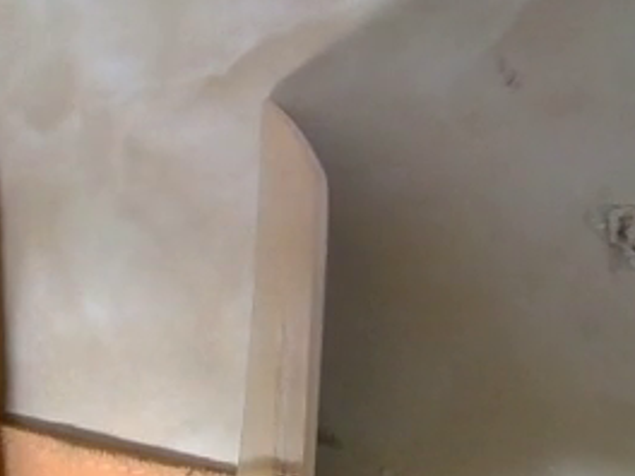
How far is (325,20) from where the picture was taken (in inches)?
4.34

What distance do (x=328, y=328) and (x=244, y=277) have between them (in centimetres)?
1.3

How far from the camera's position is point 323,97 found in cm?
11.2

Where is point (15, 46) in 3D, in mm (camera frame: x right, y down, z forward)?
(-43, -27, 132)

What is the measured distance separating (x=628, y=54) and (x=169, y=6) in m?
0.057

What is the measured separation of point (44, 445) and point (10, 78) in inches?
2.15

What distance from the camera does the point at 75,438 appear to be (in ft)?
0.466

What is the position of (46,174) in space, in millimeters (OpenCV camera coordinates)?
(-39, -9, 134)

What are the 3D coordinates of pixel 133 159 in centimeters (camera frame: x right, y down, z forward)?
(-2.5, -1.1, 12.7)

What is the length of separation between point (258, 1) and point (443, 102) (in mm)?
26

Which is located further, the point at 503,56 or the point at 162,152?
the point at 162,152

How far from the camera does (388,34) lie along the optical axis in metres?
0.107

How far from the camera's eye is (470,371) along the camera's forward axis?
0.112m

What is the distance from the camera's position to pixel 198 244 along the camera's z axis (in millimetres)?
125

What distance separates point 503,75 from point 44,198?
0.069 metres

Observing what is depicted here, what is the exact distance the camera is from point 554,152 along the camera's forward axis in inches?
4.01

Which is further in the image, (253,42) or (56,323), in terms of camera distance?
(56,323)

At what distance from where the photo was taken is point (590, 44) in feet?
0.320

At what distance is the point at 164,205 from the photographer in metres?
0.126

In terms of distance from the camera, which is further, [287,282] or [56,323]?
[56,323]

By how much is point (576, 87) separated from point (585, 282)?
2.1cm
